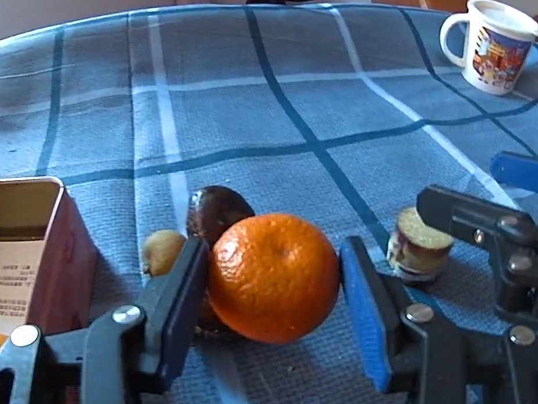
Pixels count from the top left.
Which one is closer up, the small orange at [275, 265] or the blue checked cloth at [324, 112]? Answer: Should be the small orange.
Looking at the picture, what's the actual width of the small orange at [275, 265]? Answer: 4.2 centimeters
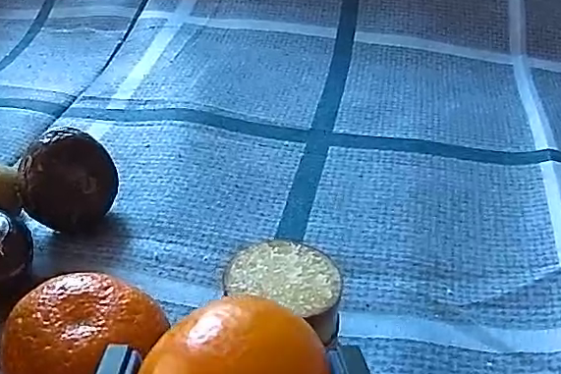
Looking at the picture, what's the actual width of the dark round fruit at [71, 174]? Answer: 3.7 centimeters
